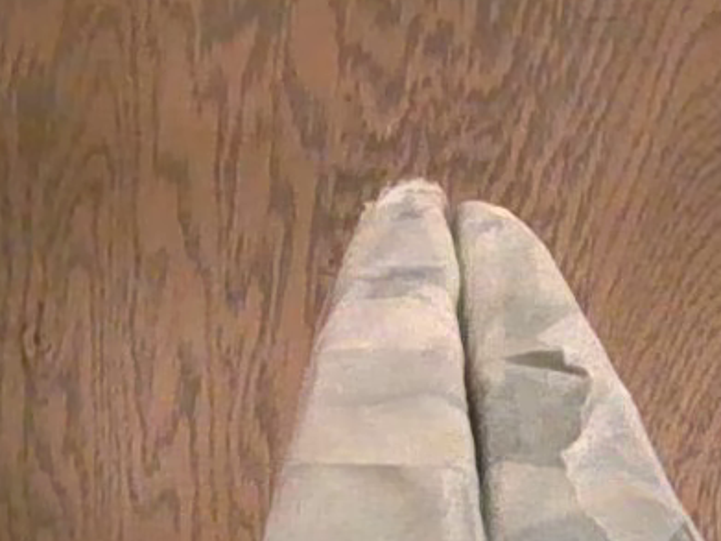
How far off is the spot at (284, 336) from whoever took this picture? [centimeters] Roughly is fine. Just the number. 60
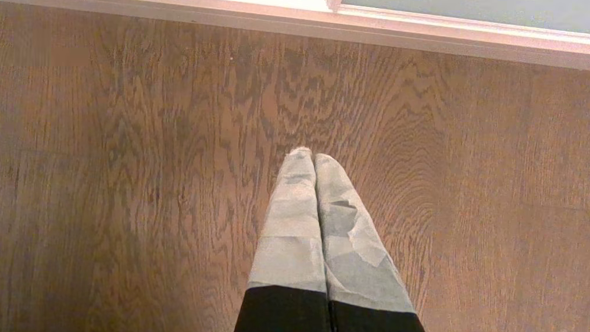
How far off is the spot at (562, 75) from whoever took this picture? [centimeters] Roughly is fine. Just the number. 64
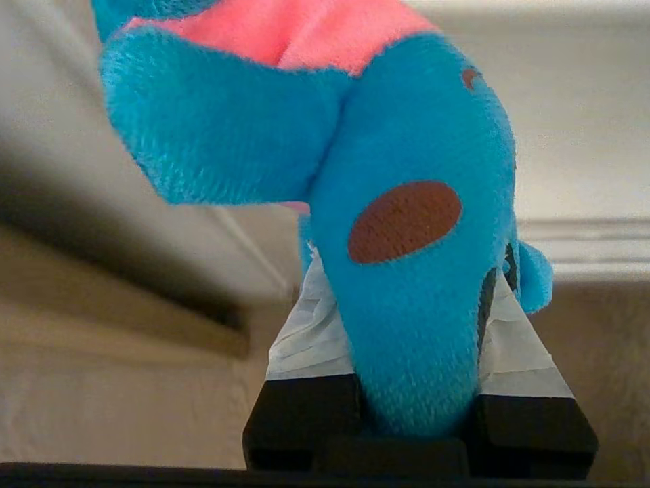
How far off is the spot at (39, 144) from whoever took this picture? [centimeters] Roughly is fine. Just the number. 32
